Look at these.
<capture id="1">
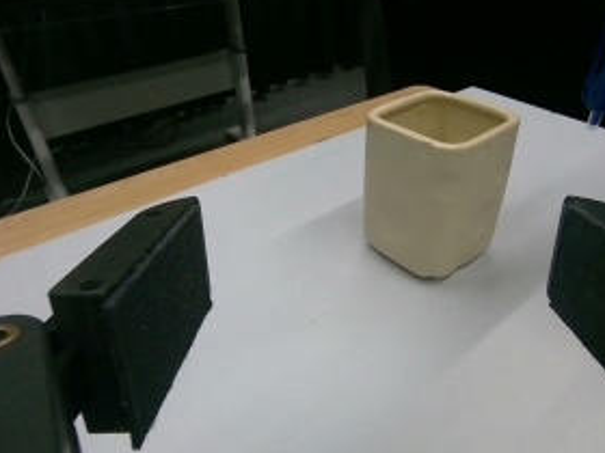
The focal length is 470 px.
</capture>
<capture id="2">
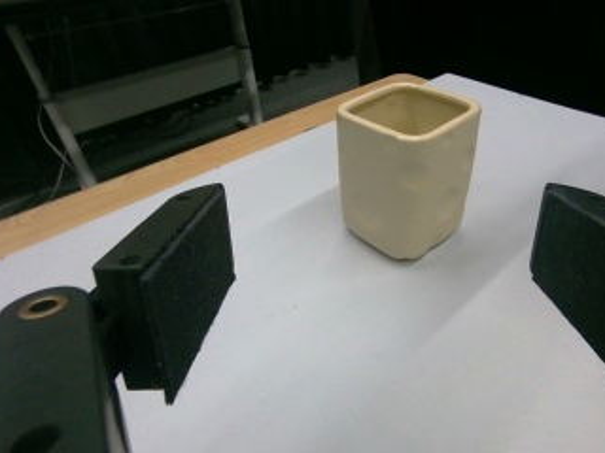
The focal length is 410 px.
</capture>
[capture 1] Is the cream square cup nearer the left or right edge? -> right
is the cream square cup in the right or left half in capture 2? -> right
